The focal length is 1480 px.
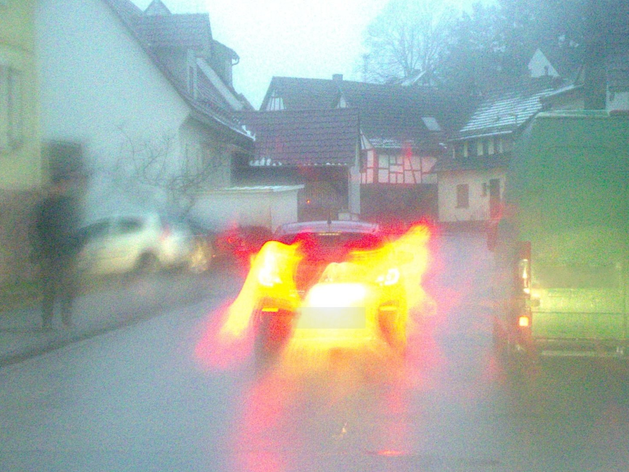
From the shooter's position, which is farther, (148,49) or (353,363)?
(148,49)

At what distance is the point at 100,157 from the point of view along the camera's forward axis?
47.1 metres

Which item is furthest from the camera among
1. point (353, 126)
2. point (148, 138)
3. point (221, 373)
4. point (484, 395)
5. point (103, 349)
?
point (353, 126)

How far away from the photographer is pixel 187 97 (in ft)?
154

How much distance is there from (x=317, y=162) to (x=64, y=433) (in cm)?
4873

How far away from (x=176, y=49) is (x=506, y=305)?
121ft

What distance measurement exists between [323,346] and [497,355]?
2.35 metres

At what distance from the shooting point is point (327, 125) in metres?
60.4

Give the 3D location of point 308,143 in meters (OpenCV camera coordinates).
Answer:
(-0.24, -3.70, 59.68)

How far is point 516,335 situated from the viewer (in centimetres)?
1283

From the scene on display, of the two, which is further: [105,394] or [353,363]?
[353,363]

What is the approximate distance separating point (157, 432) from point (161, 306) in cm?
1331

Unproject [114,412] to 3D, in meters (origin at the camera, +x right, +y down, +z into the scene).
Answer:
(-1.55, 1.36, 11.49)

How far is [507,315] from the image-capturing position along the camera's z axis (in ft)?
42.3

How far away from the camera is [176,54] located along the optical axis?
48690 millimetres

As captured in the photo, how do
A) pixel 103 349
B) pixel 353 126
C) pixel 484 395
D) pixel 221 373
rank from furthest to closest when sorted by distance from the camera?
pixel 353 126 → pixel 103 349 → pixel 221 373 → pixel 484 395

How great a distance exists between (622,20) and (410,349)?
79.0 feet

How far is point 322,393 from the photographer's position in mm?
14704

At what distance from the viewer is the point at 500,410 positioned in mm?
11592

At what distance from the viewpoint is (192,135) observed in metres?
47.0

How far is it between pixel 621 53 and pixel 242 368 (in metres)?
23.6

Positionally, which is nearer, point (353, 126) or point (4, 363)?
point (4, 363)

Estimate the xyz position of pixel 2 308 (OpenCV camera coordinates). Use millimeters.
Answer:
(-4625, 1065, 22054)
